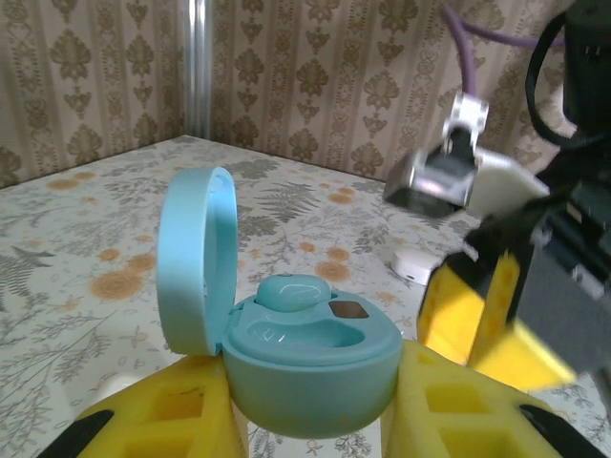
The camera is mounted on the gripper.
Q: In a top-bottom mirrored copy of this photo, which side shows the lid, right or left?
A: left
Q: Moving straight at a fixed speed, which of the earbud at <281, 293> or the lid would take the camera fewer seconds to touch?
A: the lid
